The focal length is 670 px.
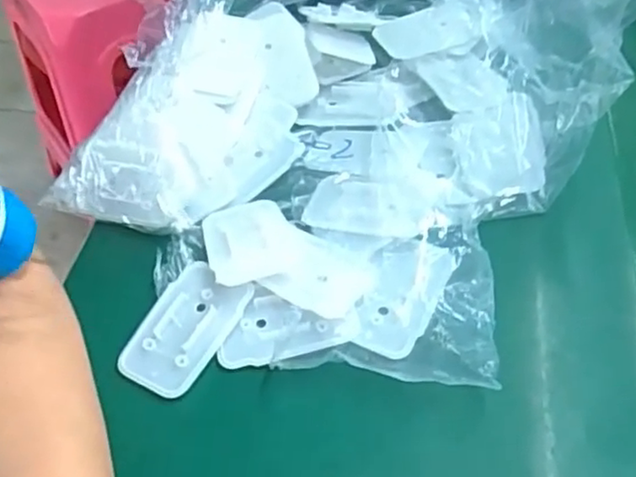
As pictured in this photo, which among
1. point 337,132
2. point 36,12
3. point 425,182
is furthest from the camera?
point 36,12

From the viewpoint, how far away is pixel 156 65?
0.37 m

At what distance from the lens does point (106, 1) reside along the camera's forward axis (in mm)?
1006

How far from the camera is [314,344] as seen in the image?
1.036 ft

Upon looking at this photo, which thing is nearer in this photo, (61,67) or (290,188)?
(290,188)

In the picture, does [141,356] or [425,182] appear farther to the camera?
[425,182]

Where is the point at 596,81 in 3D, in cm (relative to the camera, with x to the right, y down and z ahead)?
(14.2, -8.0, 34.3)

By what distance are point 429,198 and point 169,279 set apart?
143 millimetres

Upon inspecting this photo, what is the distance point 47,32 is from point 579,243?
898 millimetres

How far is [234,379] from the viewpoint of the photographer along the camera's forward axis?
311 millimetres

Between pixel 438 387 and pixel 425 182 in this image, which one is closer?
pixel 438 387

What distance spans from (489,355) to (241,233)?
0.465 ft

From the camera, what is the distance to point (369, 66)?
1.447 ft

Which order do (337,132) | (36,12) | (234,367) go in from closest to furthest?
(234,367), (337,132), (36,12)

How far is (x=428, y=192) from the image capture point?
357mm

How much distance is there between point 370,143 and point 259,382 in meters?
0.16

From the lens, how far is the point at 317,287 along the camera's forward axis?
0.33 meters

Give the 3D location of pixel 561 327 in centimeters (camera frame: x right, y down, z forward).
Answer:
(11.6, 4.3, 32.0)

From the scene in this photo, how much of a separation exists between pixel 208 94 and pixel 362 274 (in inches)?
6.02

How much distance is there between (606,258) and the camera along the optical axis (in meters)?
0.35

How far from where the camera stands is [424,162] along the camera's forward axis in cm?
37.2

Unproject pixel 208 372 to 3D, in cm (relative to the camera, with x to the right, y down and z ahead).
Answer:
(-5.2, 6.3, 31.5)

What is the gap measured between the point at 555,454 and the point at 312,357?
0.11m
